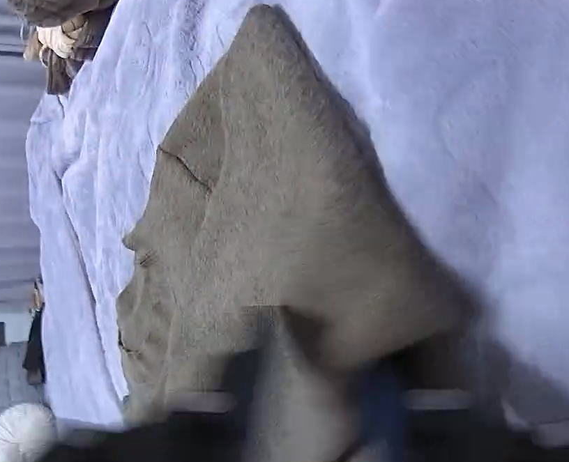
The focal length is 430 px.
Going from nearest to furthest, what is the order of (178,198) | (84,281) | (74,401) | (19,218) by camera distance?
(178,198)
(84,281)
(74,401)
(19,218)

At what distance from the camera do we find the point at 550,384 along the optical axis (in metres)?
0.074

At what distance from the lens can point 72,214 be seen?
617mm

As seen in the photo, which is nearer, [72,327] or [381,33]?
[381,33]

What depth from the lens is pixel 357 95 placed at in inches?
4.37

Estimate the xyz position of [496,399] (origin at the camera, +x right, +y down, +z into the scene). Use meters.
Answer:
(0.048, 0.040, 0.086)

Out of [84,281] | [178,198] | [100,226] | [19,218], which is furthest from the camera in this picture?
[19,218]

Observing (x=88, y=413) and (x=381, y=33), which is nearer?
(x=381, y=33)

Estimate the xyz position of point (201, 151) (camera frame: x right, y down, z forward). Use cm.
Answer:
(-3.9, -3.7, 19.8)

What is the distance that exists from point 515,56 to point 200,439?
0.095 metres

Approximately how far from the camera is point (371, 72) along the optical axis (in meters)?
0.102

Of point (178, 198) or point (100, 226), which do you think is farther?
point (100, 226)

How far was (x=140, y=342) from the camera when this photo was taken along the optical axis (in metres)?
0.326

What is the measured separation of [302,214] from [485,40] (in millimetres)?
68

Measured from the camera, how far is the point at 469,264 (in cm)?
9.0

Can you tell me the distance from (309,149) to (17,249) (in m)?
2.047

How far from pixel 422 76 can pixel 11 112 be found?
172.0 cm

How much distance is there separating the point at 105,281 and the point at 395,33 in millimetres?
384

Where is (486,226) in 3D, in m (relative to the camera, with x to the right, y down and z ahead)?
(0.043, -0.001, 0.084)

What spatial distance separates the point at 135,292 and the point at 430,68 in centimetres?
29.8

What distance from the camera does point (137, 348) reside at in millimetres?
335

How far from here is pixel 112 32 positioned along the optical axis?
0.342 meters

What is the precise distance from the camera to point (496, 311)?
0.281 feet
